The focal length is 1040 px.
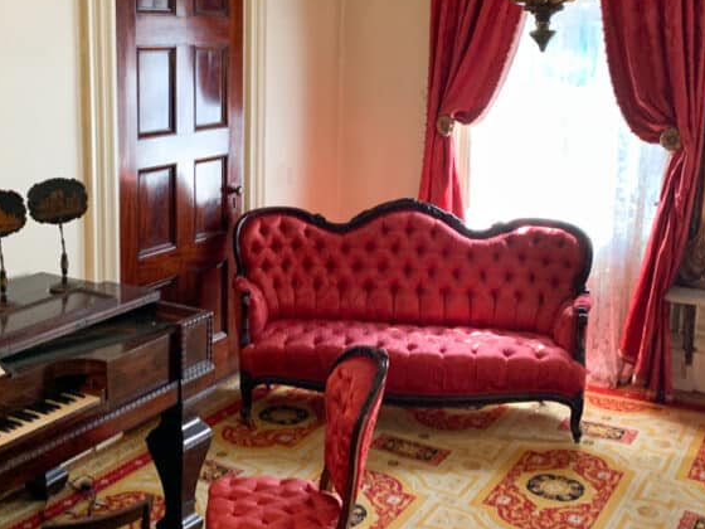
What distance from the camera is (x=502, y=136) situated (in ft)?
19.3

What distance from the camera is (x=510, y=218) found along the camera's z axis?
5.97 meters

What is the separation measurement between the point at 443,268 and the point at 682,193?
128cm

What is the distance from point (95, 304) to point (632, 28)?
3197 mm

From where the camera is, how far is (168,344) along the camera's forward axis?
362cm

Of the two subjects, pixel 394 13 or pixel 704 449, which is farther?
pixel 394 13

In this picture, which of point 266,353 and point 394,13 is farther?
point 394,13

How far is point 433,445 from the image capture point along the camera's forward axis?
4.84 metres

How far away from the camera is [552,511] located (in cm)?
425

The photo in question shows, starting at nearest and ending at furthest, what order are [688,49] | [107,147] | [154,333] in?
[154,333] → [107,147] → [688,49]

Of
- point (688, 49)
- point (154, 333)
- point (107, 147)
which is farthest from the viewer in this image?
point (688, 49)

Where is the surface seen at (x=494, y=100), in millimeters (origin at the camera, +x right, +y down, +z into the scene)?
(778, -907, 5751)

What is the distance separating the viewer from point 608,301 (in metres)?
5.71

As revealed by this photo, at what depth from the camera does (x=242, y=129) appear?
5311mm

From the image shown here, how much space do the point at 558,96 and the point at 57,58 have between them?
2816mm

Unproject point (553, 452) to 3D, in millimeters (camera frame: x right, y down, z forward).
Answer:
(892, 836, 4809)

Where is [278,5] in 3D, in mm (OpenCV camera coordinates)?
(-396, -1397, 5523)

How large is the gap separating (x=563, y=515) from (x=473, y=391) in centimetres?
79

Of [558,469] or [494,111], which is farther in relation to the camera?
[494,111]

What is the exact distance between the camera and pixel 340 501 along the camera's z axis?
3.32 metres

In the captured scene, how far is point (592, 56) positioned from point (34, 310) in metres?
3.36

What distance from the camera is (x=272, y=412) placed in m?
5.13

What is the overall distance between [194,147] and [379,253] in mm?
1095
